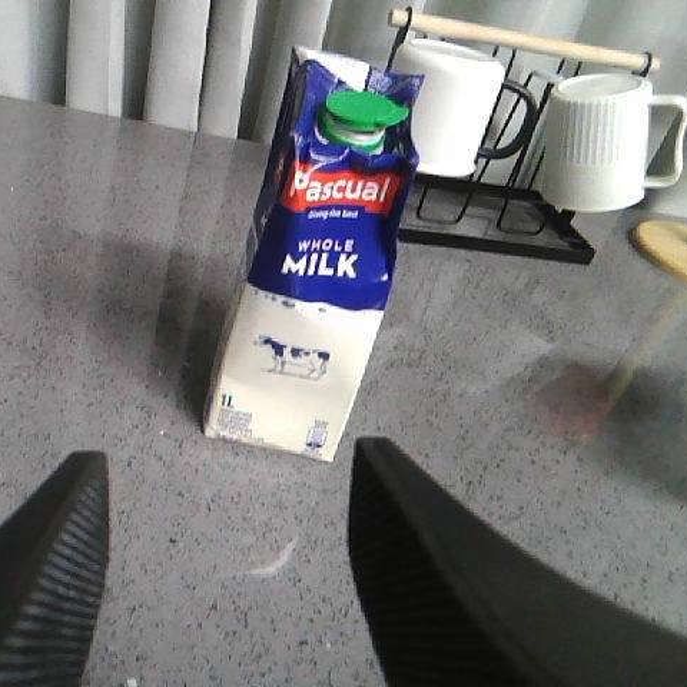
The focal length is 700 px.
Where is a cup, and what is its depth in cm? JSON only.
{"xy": [597, 128], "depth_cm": 57.7}
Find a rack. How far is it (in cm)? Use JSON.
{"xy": [475, 213], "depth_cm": 70.4}
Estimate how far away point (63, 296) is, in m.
0.47
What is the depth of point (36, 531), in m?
0.09
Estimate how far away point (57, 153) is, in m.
0.64
